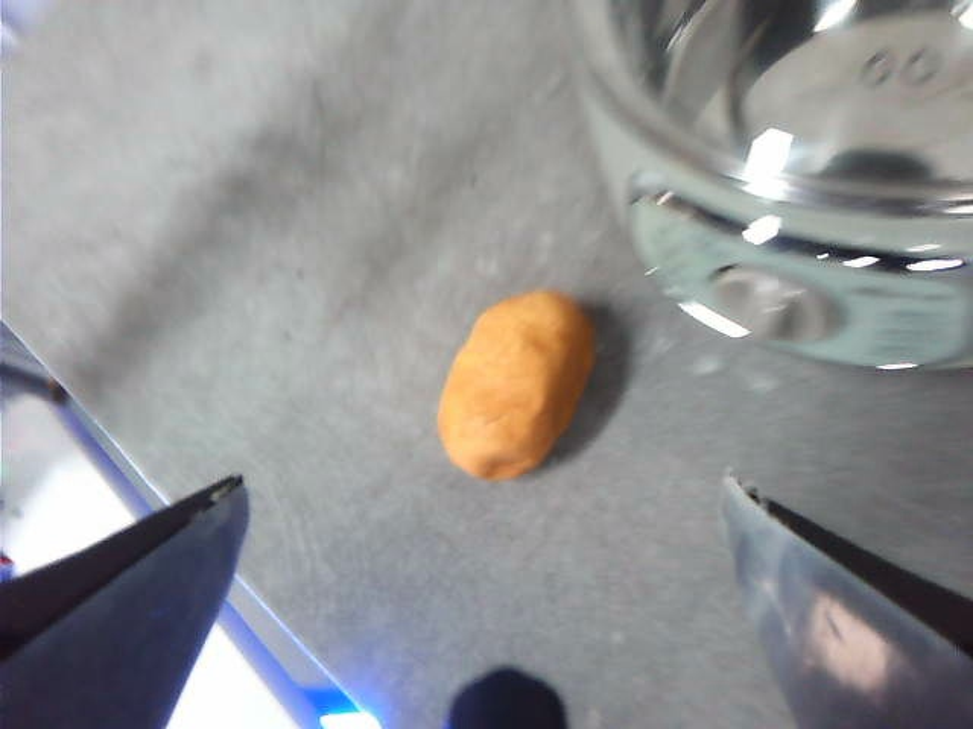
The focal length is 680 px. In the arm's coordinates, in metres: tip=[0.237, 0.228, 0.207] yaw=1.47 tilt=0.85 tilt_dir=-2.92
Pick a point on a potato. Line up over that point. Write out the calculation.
Potato: pixel (517, 381)
Spot straight below the gripper: (652, 612)
Gap right in the picture ≈ -0.040 m
Gap up in the picture ≈ 0.087 m
Picture right, in the arm's axes = (cos(yaw), sin(yaw)) = (cos(1.47), sin(1.47)) = (0.101, 0.995)
Picture up, in the arm's axes = (-sin(yaw), cos(yaw)) = (-0.995, 0.101)
Move = gap right × picture right + gap up × picture up = -0.040 × (0.101, 0.995) + 0.087 × (-0.995, 0.101) = (-0.091, -0.031) m
Target = tip + move = (0.237, 0.228) + (-0.091, -0.031) = (0.146, 0.197) m
Length of the move = √((-0.091)² + (-0.031)²) = 0.096 m
Already lined up (within 0.02 m)? 0.096 ≥ 0.02, so no
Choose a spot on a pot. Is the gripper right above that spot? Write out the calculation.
Pot: pixel (791, 306)
Spot straight below the gripper: (652, 612)
Gap right in the picture ≈ 0.063 m
Gap up in the picture ≈ 0.081 m
Picture right, in the arm's axes = (cos(yaw), sin(yaw)) = (cos(1.47), sin(1.47)) = (0.101, 0.995)
Picture up, in the arm's axes = (-sin(yaw), cos(yaw)) = (-0.995, 0.101)
Move = gap right × picture right + gap up × picture up = 0.063 × (0.101, 0.995) + 0.081 × (-0.995, 0.101) = (-0.074, 0.071) m
Target = tip + move = (0.237, 0.228) + (-0.074, 0.071) = (0.163, 0.299) m
Length of the move = √((-0.074)² + 0.071²) = 0.103 m
Lined up (within 0.02 m)? 0.103 ≥ 0.02, so no
